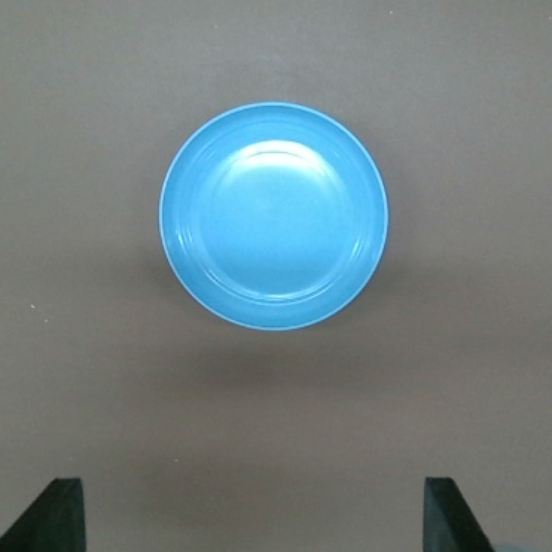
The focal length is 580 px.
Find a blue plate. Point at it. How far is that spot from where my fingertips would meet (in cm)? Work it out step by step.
Where the fingertips would meet: at (255, 490), depth: about 16.4 cm
Blue plate: at (276, 217), depth: about 51.5 cm
Ahead = object depth - fingertip depth = 51.5 - 16.4 = 35.1 cm
Right of the fingertips: about -0.4 cm
Down from the fingertips: about -11.1 cm
Straight-line distance = sqrt(ahead^2 + right^2 + down^2) = sqrt(35.1^2 + (-0.4)^2 + (-11.1)^2) = 36.8 cm
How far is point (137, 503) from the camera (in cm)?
57.5
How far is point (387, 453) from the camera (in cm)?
56.7
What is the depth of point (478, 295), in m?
0.538
